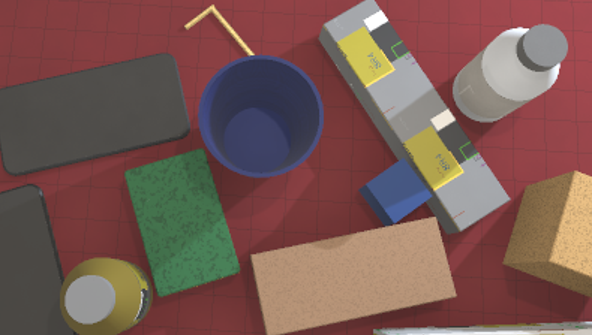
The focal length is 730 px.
> Depth to the box located at (591,237), please.
Around 20.6 inches.
> Please determine whether the point at (50,317) is closer to the camera than the bottle located at (105,296).
no
> Looking at this photo, what's the depth of the point at (191,298)?
Maybe 23.0 inches.
> At what distance from the camera does the point at (429,189) appear?
It's 22.9 inches away.
> How far does the camera sit from the point at (420,313)?
Somewhere near 23.5 inches.
